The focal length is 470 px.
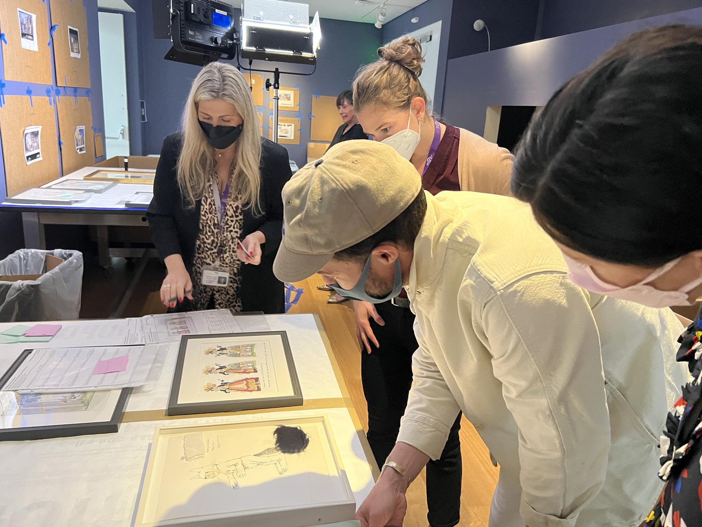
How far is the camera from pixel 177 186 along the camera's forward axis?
5.52 ft

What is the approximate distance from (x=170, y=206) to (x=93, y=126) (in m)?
2.65

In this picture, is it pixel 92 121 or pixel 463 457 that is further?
pixel 92 121

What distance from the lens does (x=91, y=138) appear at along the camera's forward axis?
372 cm

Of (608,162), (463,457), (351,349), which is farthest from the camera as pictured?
(351,349)

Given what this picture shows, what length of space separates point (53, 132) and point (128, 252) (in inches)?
44.2

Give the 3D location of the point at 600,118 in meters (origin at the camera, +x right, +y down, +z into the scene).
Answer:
(0.21, -0.12, 0.40)

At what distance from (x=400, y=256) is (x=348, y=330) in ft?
7.68

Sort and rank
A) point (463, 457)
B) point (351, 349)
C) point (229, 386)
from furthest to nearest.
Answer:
point (351, 349)
point (463, 457)
point (229, 386)

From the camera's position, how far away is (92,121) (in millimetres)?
3717

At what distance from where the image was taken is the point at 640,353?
76 centimetres

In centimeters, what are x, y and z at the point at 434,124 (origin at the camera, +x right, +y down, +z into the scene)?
(30, -49, 167)

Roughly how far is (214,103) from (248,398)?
1013 millimetres

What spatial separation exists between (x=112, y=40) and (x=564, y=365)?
22.3 ft

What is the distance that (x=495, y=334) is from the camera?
723 millimetres

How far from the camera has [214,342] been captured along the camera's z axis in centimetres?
135

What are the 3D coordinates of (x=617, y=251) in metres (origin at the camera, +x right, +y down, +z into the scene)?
(0.25, -0.01, 0.43)

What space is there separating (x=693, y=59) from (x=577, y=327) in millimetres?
389

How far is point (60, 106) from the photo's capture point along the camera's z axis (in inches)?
119

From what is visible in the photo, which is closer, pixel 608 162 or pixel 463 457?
pixel 608 162

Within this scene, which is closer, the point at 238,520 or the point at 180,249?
the point at 238,520

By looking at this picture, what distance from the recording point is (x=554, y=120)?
0.45 metres

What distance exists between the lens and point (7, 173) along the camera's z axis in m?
2.36
